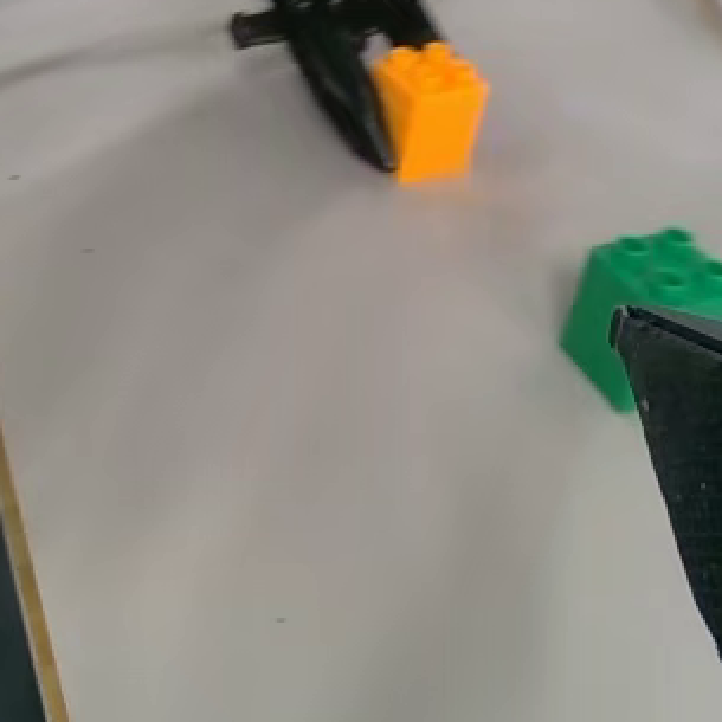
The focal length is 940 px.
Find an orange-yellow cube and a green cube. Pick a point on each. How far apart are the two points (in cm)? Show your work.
Orange-yellow cube: at (436, 95), depth ≈ 33.6 cm
Green cube: at (661, 268), depth ≈ 26.8 cm
Gap across the image ≈ 8.1 cm
Depth gap = 33.6 - 26.8 = 6.8 cm
Distance = √(gap across the image² + depth gap²) = √(8.1² + 6.8²) = 10.6 cm
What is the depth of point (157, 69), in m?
0.420
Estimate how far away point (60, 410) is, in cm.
26.0
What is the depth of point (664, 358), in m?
0.093
